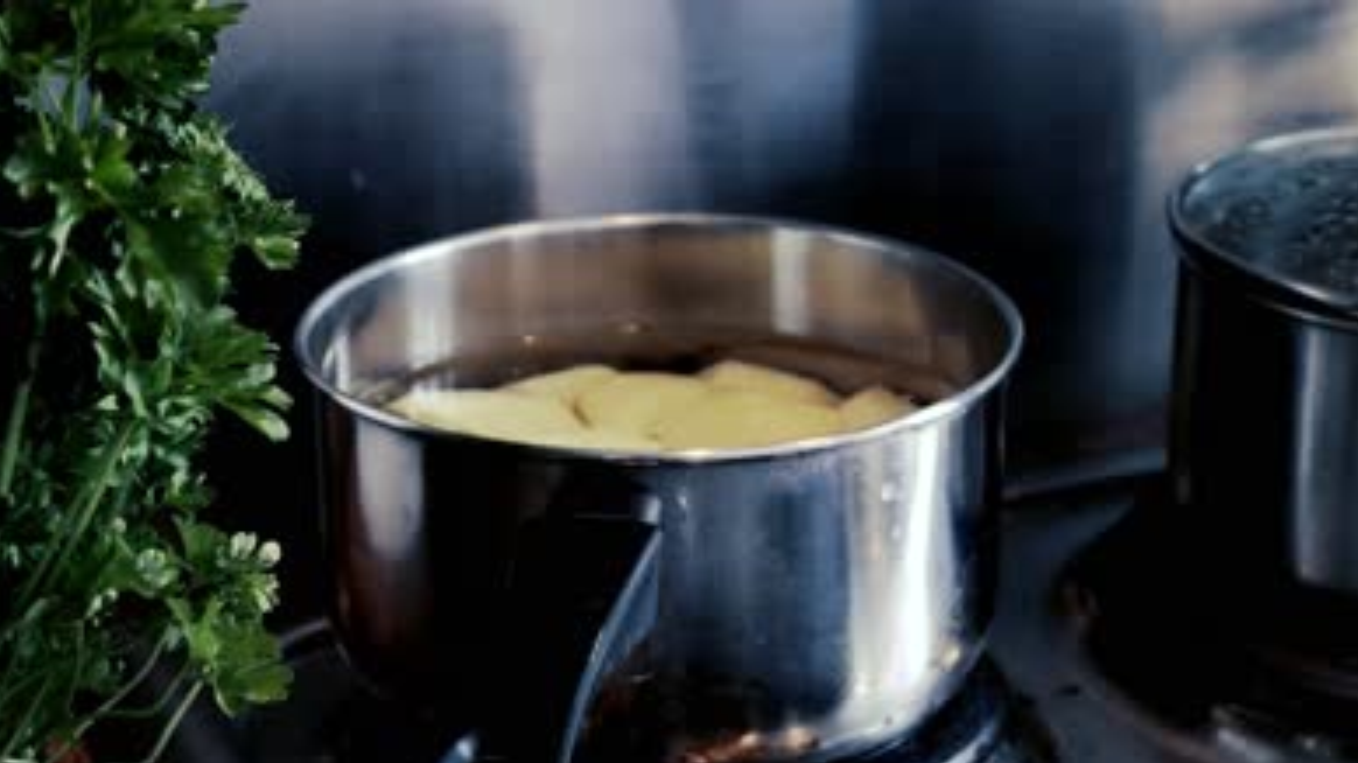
Operator: What is the Euclidean distance between the stainless steel pot at pixel (x=659, y=540) and the black pot handle at pixel (x=530, y=698) (mm)?
Robot: 54 millimeters.
